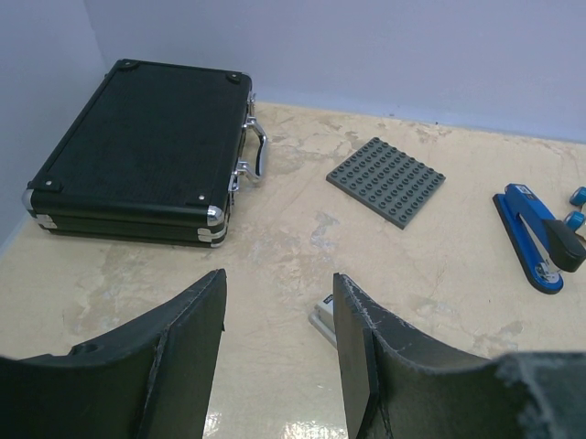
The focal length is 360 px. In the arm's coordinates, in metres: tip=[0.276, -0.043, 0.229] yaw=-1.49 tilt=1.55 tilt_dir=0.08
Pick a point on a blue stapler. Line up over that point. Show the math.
Blue stapler: pixel (536, 233)
Going straight down, the gripper lands at: (267, 409)
Gap right in the picture ≈ 0.312 m
Gap up in the picture ≈ 0.187 m
Picture right, in the arm's axes = (cos(yaw), sin(yaw)) = (cos(-1.49), sin(-1.49)) = (0.081, -0.997)
Picture up, in the arm's axes = (-sin(yaw), cos(yaw)) = (0.997, 0.081)
Move = gap right × picture right + gap up × picture up = 0.312 × (0.081, -0.997) + 0.187 × (0.997, 0.081) = (0.212, -0.296) m
New position = tip + move = (0.276, -0.043) + (0.212, -0.296) = (0.488, -0.339) m
Length of the move = √(0.212² + (-0.296)²) = 0.364 m
Lined up to begin with (within 0.02 m)? 0.364 ≥ 0.02, so no
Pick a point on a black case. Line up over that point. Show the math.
Black case: pixel (137, 137)
Going straight down, the gripper lands at: (267, 409)
Gap right in the picture ≈ -0.173 m
Gap up in the picture ≈ 0.279 m
Picture right, in the arm's axes = (cos(yaw), sin(yaw)) = (cos(-1.49), sin(-1.49)) = (0.081, -0.997)
Picture up, in the arm's axes = (-sin(yaw), cos(yaw)) = (0.997, 0.081)
Move = gap right × picture right + gap up × picture up = -0.173 × (0.081, -0.997) + 0.279 × (0.997, 0.081) = (0.264, 0.195) m
New position = tip + move = (0.276, -0.043) + (0.264, 0.195) = (0.540, 0.152) m
Length of the move = √(0.264² + 0.195²) = 0.328 m
Lined up to begin with (within 0.02 m)? 0.328 ≥ 0.02, so no
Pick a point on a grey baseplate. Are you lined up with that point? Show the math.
Grey baseplate: pixel (385, 179)
Going straight down, the gripper lands at: (267, 409)
Gap right in the picture ≈ 0.150 m
Gap up in the picture ≈ 0.296 m
Picture right, in the arm's axes = (cos(yaw), sin(yaw)) = (cos(-1.49), sin(-1.49)) = (0.081, -0.997)
Picture up, in the arm's axes = (-sin(yaw), cos(yaw)) = (0.997, 0.081)
Move = gap right × picture right + gap up × picture up = 0.150 × (0.081, -0.997) + 0.296 × (0.997, 0.081) = (0.307, -0.126) m
New position = tip + move = (0.276, -0.043) + (0.307, -0.126) = (0.583, -0.169) m
Length of the move = √(0.307² + (-0.126)²) = 0.332 m
Lined up (within 0.02 m)? 0.332 ≥ 0.02, so no
